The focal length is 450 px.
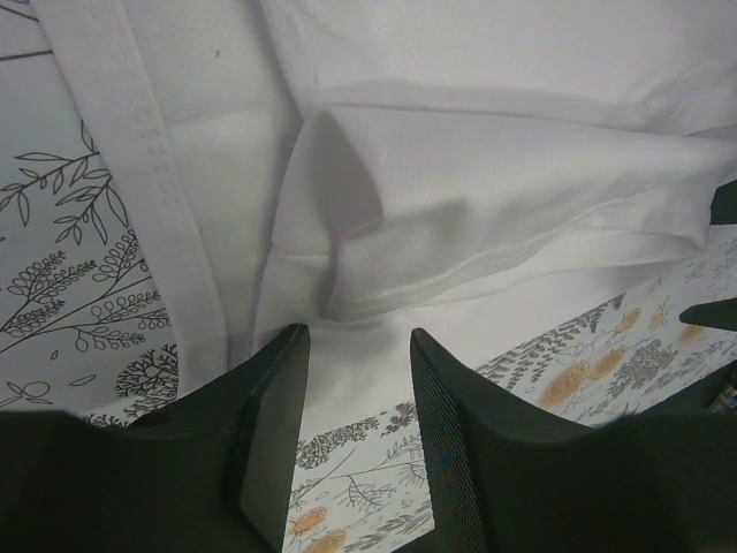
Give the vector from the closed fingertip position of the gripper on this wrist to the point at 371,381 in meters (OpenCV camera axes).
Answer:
(0.006, 0.022, 0.028)

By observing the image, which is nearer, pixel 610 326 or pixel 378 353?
pixel 378 353

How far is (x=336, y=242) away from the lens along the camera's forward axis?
4.76 inches

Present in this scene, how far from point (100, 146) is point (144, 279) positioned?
1.39 inches

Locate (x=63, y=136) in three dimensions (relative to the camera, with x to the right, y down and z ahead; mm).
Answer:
(-60, -29, 91)

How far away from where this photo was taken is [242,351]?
14.5 centimetres

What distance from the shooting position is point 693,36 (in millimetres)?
159

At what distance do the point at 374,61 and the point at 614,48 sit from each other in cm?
8.9

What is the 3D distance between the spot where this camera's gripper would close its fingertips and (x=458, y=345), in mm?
63

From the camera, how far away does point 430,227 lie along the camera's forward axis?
110 millimetres

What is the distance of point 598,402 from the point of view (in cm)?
33.6

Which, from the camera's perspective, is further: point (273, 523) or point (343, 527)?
point (343, 527)

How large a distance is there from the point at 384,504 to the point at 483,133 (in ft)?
0.740

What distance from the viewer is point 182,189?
10.7 centimetres

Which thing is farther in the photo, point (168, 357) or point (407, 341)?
point (407, 341)

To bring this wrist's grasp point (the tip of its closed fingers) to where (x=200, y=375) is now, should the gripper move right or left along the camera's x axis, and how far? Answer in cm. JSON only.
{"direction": "left", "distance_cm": 4.9}

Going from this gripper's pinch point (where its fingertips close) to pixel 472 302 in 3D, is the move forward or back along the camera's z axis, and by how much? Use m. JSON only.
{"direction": "forward", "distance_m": 0.032}

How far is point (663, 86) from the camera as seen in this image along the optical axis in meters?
0.165

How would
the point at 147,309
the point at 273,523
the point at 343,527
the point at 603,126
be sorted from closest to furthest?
the point at 273,523 → the point at 147,309 → the point at 603,126 → the point at 343,527

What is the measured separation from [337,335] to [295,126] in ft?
0.239

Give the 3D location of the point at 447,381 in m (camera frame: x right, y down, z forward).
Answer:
(0.019, 0.021, 0.095)

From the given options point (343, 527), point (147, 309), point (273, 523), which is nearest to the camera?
point (273, 523)

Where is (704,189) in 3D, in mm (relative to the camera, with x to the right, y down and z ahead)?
(141, -37, 183)

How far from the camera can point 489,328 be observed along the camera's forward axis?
198 millimetres

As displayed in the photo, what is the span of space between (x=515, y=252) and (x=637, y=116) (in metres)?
0.073

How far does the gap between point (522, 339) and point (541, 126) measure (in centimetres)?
12.1

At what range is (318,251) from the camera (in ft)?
0.406
